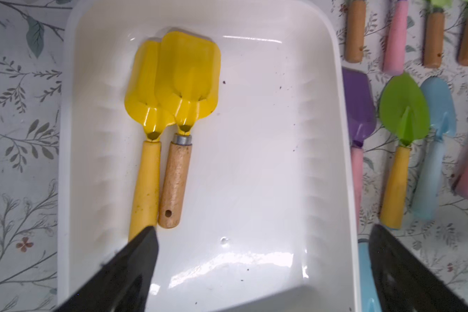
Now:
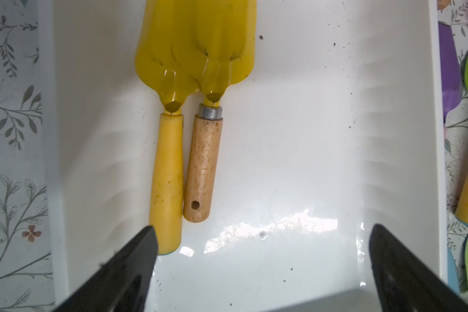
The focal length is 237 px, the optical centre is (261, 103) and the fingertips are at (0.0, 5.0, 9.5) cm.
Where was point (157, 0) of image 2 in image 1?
[144, 55]
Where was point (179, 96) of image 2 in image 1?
[158, 127]
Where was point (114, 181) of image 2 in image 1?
[101, 196]
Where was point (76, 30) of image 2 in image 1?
[84, 80]
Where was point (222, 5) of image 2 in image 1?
[194, 59]
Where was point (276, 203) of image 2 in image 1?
[234, 213]
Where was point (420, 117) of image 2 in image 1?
[335, 141]
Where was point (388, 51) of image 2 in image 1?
[318, 93]
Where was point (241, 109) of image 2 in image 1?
[208, 137]
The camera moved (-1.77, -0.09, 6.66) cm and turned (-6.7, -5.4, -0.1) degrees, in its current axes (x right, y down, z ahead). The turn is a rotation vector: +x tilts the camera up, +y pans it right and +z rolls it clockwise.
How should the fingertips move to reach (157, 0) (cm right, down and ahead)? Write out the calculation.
In image 1: (144, 55)
Lens distortion: small, but non-square pixels can throw off triangulation
Depth by eye ≈ 18.0 cm
Right of the camera ≈ -7.9 cm
Down from the camera ≈ -7.3 cm
From the fingertips = (right, down, depth) - fingertips = (-7.9, -7.3, 18.0) - (0.0, 5.0, 9.5) = (-7.9, -12.3, 8.5) cm
Would the fingertips close on that exact spot? no
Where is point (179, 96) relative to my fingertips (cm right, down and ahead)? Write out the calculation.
In image 1: (158, 127)
Lens distortion: small
Corrected for the turn = (158, 127) rotated by (6.7, 5.4, 0.1) degrees = (184, 99)
Parallax in x = 184 - 179 = 5 px, too small to triangulate
Depth by eye ≈ 17.3 cm
Right of the camera = (x - centre x) × depth / focal length = (179 - 261) × 17.3 / 237 = -6.0 cm
Down from the camera = (y - centre y) × depth / focal length = (96 - 103) × 17.3 / 237 = -0.5 cm
From the fingertips = (right, down, depth) - fingertips = (-6.0, -0.5, 17.3) - (0.0, 5.0, 9.5) = (-6.0, -5.5, 7.8) cm
Would the fingertips close on that exact spot? no
